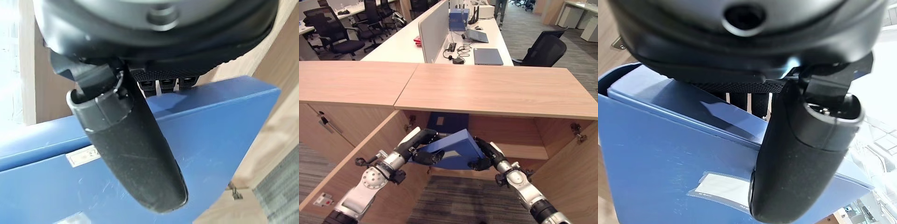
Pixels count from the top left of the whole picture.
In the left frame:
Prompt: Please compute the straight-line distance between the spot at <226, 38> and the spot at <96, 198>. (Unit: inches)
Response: I get 6.0 in.

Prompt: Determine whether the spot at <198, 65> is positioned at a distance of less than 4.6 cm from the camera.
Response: no

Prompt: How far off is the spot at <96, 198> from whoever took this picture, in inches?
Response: Maybe 5.1 in.

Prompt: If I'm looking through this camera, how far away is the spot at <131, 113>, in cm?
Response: I'd estimate 6.0 cm.

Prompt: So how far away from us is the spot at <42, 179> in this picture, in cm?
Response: Approximately 9.8 cm.

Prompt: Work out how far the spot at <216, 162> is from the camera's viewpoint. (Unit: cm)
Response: 14.5 cm, roughly.

